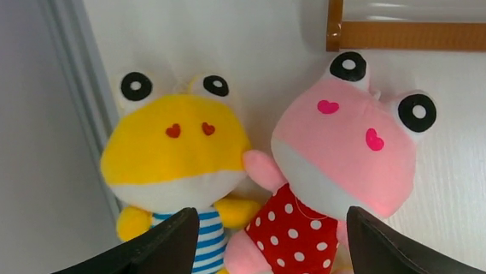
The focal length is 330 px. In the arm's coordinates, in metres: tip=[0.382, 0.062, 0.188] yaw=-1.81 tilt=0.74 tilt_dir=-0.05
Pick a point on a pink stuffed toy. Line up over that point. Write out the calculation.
Pink stuffed toy: at (345, 145)
Where the gripper would land: (295, 180)
Offset right in the image ~ 0.035 m
Offset up in the image ~ 0.026 m
Image right, in the arm's axes = (cos(yaw), sin(yaw)) = (cos(-1.81), sin(-1.81)) = (-0.237, -0.972)
Image up, in the arm's axes = (-sin(yaw), cos(yaw)) = (0.972, -0.237)
Move = offset right * image right + offset up * image up = 0.035 * (-0.237, -0.972) + 0.026 * (0.972, -0.237) = (0.017, -0.040) m
Target = tip + move = (0.382, 0.062) + (0.017, -0.040) = (0.399, 0.022) m
Length of the move = sqrt(0.017**2 + (-0.040)**2) = 0.043 m
Lined up already (within 0.02 m)? 0.043 >= 0.02, so no
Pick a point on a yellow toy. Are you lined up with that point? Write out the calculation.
Yellow toy: at (172, 155)
Where the gripper would land: (295, 180)
Offset right in the image ~ -0.087 m
Offset up in the image ~ 0.019 m
Image right, in the arm's axes = (cos(yaw), sin(yaw)) = (cos(-1.81), sin(-1.81)) = (-0.237, -0.972)
Image up, in the arm's axes = (-sin(yaw), cos(yaw)) = (0.972, -0.237)
Move = offset right * image right + offset up * image up = -0.087 * (-0.237, -0.972) + 0.019 * (0.972, -0.237) = (0.039, 0.080) m
Target = tip + move = (0.382, 0.062) + (0.039, 0.080) = (0.421, 0.142) m
Length of the move = sqrt(0.039**2 + 0.080**2) = 0.089 m
Lined up (within 0.02 m)? 0.089 >= 0.02, so no
